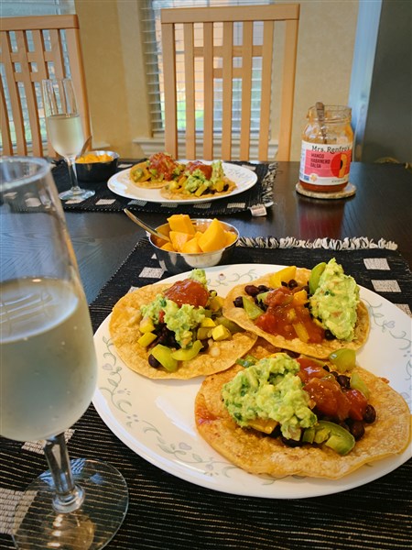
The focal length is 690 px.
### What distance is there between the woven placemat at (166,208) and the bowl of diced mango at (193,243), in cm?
The estimated distance from the bowl of diced mango at (193,243) to the woven placemat at (166,208) is 21.4 cm.

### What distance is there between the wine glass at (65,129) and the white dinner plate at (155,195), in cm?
The estimated distance from the white dinner plate at (155,195) to the wine glass at (65,129) is 18.0 cm.

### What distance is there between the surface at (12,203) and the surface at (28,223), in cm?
The estimated distance from the surface at (28,223) to the surface at (12,203) is 2.0 cm.

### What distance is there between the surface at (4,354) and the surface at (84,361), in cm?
The estimated distance from the surface at (84,361) to the surface at (4,354) is 6.6 cm.

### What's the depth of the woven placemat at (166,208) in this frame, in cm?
Relative to the camera, the woven placemat at (166,208) sits at a depth of 107.6 cm.

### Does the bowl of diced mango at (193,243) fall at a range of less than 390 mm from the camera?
no

